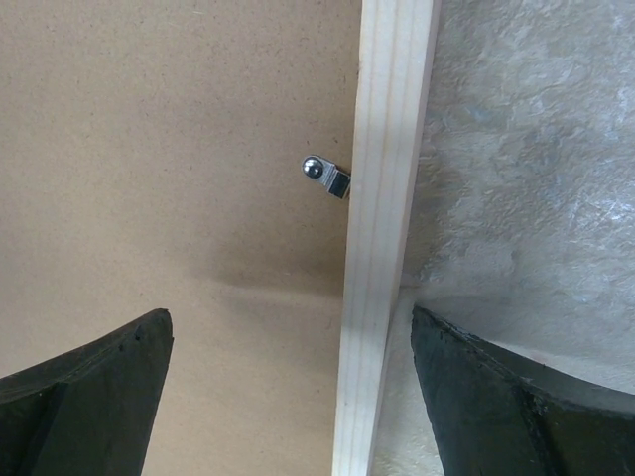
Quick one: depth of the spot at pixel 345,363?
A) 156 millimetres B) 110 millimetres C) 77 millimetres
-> A) 156 millimetres
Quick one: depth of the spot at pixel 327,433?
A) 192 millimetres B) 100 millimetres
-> A) 192 millimetres
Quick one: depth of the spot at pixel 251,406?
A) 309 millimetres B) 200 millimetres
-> B) 200 millimetres
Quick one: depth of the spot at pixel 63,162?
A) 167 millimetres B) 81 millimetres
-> A) 167 millimetres
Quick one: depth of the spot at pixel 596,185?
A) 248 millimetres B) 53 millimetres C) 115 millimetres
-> C) 115 millimetres
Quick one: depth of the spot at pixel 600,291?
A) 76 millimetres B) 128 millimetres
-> B) 128 millimetres
